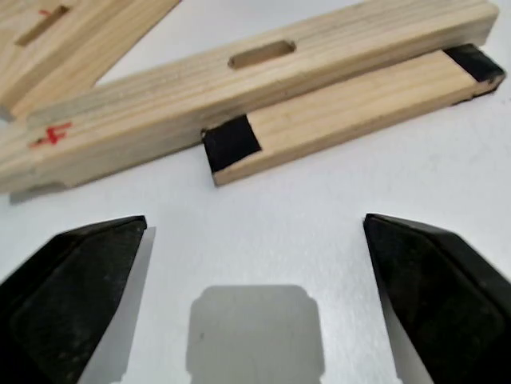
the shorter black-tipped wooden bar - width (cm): 3
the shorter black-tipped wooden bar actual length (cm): 15
